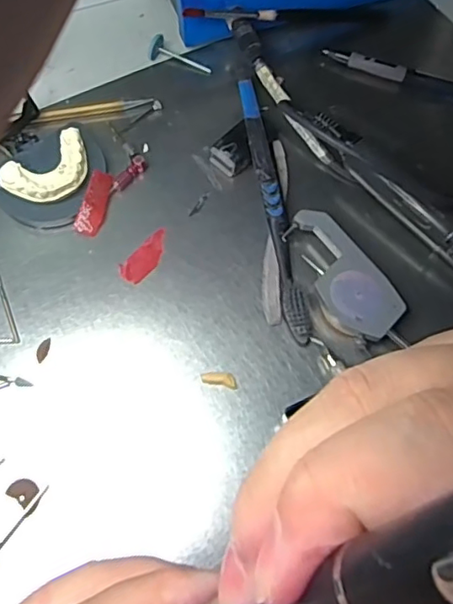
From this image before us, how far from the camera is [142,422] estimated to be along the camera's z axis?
30.9cm

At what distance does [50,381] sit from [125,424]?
4.5 cm

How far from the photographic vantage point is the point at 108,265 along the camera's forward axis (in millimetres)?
333

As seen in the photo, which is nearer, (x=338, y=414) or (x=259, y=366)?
(x=338, y=414)

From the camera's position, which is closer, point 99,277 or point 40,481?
point 40,481

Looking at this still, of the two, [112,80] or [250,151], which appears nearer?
[250,151]

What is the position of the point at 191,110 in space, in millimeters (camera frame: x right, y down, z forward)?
(-24, -131, 377)

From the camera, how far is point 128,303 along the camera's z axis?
327mm

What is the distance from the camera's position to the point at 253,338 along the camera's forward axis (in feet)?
1.06

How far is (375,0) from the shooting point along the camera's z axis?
0.41 m

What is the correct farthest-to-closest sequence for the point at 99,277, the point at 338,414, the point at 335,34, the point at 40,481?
the point at 335,34 > the point at 99,277 > the point at 40,481 > the point at 338,414

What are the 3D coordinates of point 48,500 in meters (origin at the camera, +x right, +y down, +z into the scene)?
(-0.085, 0.090, 0.292)

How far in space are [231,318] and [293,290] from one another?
0.04 m

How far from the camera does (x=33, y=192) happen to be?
1.071ft

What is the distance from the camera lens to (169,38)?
1.304 ft

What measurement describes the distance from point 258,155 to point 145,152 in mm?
76

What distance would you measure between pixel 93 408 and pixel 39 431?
0.03m

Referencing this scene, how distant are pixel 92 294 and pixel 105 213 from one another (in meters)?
0.05

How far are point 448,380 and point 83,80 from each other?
0.35 meters

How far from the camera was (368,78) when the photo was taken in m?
0.40

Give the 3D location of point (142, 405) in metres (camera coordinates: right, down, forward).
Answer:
(-0.044, 0.050, 0.311)

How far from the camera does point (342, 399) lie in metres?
0.12

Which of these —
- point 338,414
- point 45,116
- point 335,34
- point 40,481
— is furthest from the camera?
point 335,34
